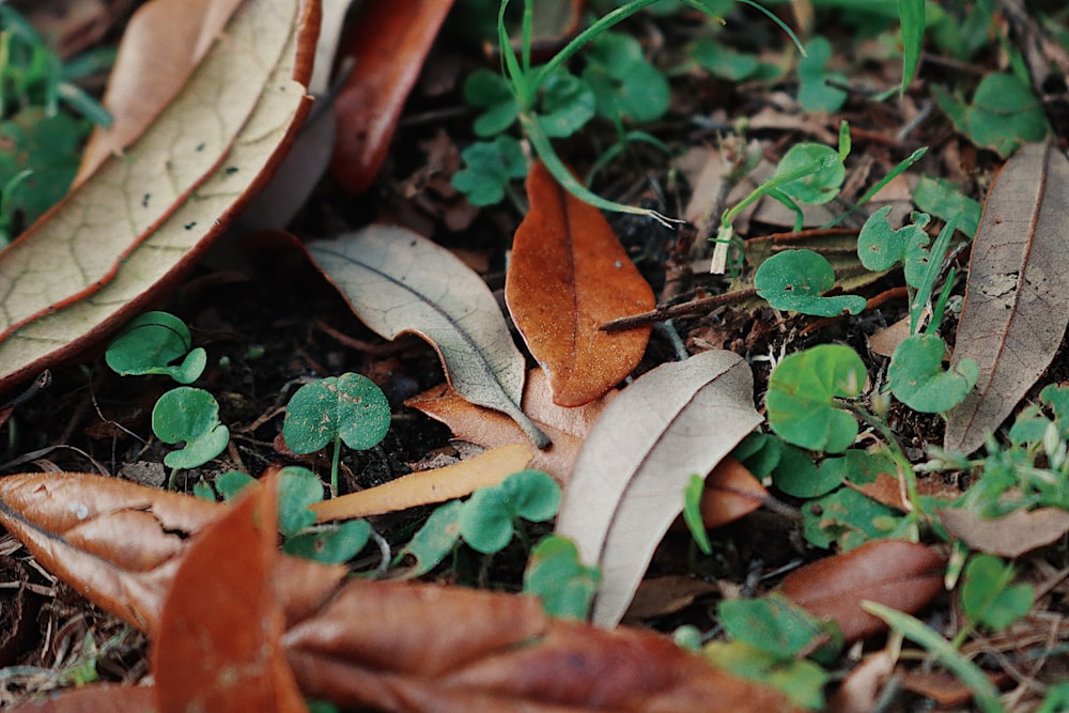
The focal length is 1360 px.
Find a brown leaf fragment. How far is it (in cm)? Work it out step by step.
Location: (573, 294)
Opposite edges: (539, 161), (599, 394)
Apparent size = sqrt((599 - 539)^2 + (394 - 161)^2) = 241 px
Real size ≈ 4.7 cm
Depth = focal length * real size / apparent size = 1360 * 4.7 / 241 = 26.5 cm
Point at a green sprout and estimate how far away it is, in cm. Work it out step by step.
Location: (336, 417)
Opposite edges: (282, 432), (388, 402)
Apparent size = sqrt((388 - 282)^2 + (432 - 402)^2) = 110 px
Real size ≈ 2.1 cm
Depth = focal length * real size / apparent size = 1360 * 2.1 / 110 = 26.0 cm
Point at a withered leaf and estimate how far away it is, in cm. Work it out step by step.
Location: (650, 466)
Opposite edges: (592, 616), (723, 353)
Apparent size = sqrt((723 - 592)^2 + (616 - 353)^2) = 294 px
Real size ≈ 5.1 cm
Depth = focal length * real size / apparent size = 1360 * 5.1 / 294 = 23.6 cm
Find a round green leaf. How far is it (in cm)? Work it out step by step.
Location: (816, 397)
Opposite edges: (802, 447), (832, 344)
Apparent size = sqrt((832 - 802)^2 + (447 - 344)^2) = 107 px
Real size ≈ 1.9 cm
Depth = focal length * real size / apparent size = 1360 * 1.9 / 107 = 24.1 cm
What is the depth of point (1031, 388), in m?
0.25
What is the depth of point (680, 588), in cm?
23.3
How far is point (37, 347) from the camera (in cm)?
26.2
